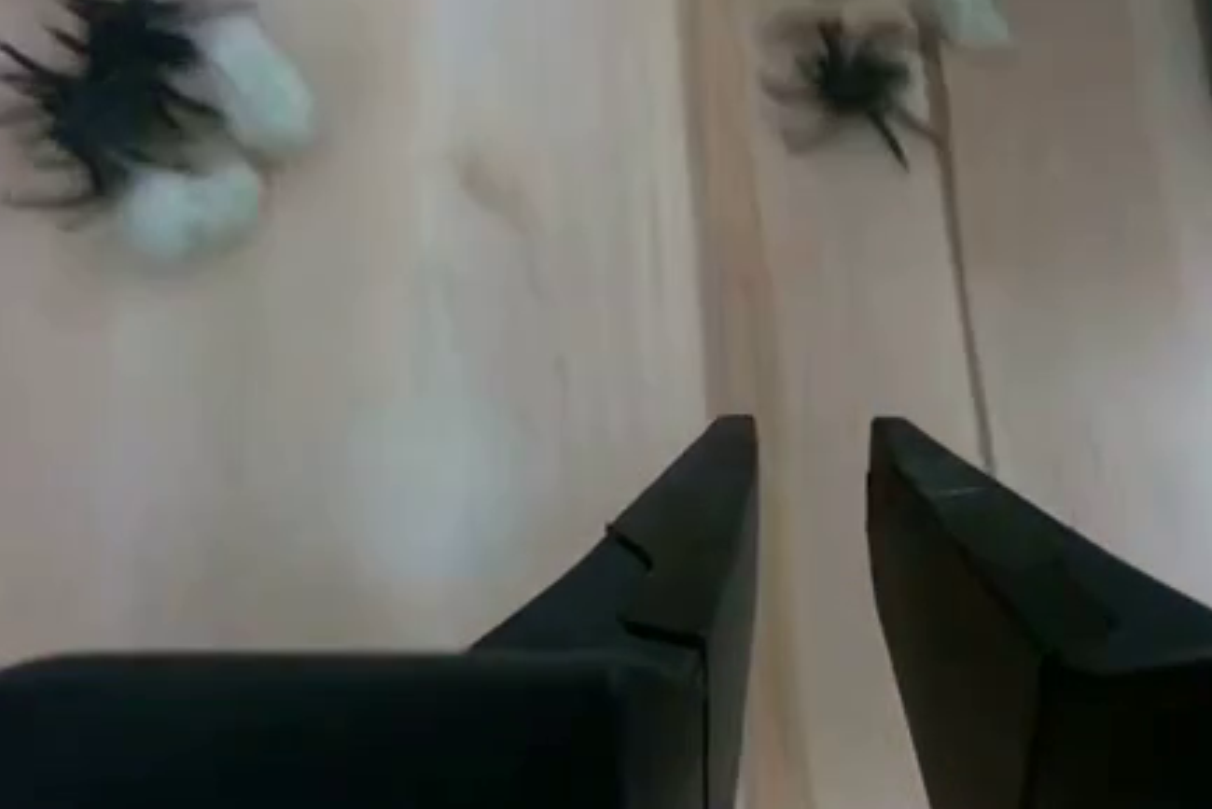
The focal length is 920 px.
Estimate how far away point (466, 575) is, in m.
0.131
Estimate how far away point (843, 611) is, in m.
0.138
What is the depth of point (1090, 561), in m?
0.071
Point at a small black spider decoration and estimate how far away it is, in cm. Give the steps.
Pixel: (107, 107)
Edge pixels: (7, 57), (213, 120)
Size in the image = sqrt((213 - 7)**2 + (120 - 57)**2) = 215 px
Real size ~ 3.3 cm
Distance from the camera = focal length * real size / size in the image = 920 * 3.3 / 215 = 14.1 cm
